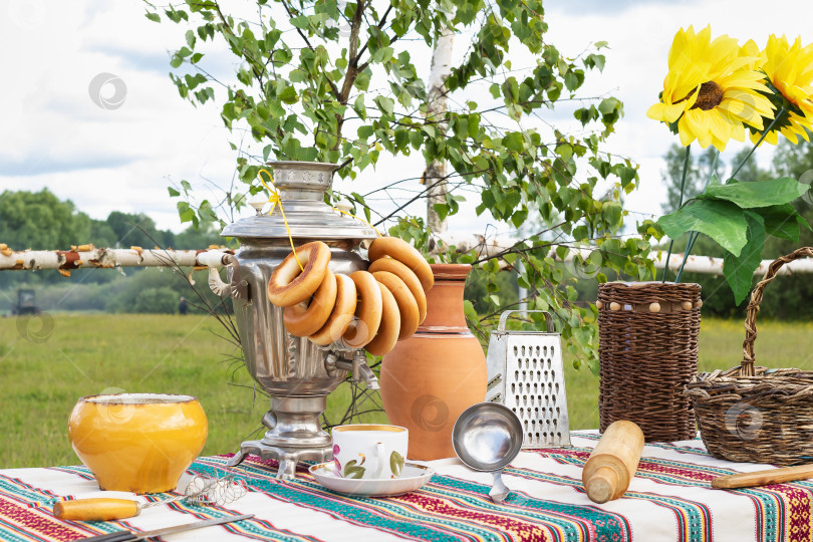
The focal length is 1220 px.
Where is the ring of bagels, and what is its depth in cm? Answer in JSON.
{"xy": [352, 295], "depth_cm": 161.9}
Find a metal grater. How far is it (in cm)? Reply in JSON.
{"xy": [530, 381], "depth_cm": 193.5}
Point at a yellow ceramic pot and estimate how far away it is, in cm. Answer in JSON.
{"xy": [138, 439], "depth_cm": 156.7}
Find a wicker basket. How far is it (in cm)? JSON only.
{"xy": [648, 356], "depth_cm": 195.9}
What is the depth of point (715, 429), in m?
1.839
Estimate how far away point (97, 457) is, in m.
1.578
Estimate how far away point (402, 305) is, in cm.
168.6
